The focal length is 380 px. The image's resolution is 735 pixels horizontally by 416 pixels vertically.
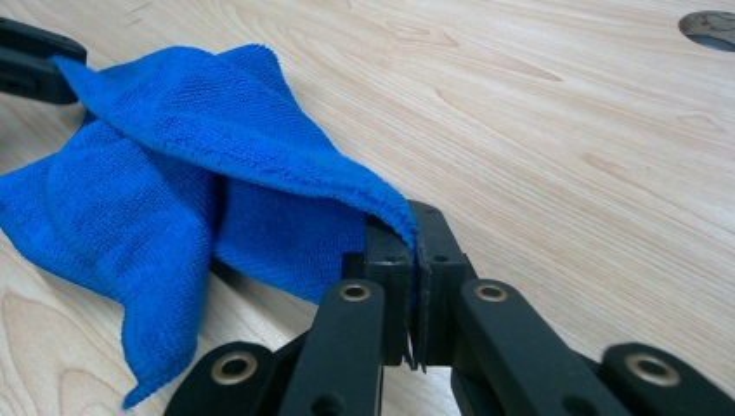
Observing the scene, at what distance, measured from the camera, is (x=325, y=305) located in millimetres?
66

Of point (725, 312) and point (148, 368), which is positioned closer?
point (148, 368)

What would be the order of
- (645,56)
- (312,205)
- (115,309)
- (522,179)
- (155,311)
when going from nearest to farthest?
(155,311)
(312,205)
(115,309)
(522,179)
(645,56)

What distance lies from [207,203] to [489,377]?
132mm

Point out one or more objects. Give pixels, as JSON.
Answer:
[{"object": "cloth", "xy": [200, 174]}]

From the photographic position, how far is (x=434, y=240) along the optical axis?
0.086 m

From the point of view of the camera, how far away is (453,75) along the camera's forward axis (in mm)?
241

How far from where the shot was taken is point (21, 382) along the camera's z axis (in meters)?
0.150

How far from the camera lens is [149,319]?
113 mm

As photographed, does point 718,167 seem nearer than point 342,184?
No

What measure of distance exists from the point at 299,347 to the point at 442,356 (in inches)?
1.22

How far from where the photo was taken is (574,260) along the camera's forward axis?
160mm

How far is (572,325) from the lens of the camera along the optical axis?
5.71 inches

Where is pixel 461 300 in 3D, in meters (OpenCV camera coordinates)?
(0.017, 0.017, 0.068)

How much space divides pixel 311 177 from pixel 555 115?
0.569 feet

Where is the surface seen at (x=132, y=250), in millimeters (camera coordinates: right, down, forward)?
(-86, 16, 137)

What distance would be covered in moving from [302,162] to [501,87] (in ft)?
0.572

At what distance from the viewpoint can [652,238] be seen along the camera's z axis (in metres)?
0.163
